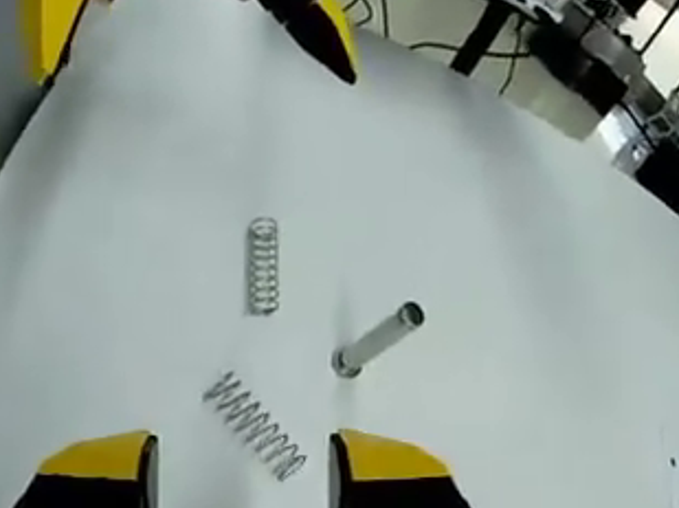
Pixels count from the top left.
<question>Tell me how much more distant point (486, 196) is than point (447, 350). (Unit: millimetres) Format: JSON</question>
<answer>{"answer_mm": 130}</answer>
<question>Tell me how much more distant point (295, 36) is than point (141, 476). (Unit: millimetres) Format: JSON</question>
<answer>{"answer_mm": 137}</answer>
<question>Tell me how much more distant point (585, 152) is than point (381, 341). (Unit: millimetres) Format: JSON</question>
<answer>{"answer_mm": 454}</answer>
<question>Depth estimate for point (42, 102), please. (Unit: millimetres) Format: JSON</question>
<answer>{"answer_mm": 233}</answer>
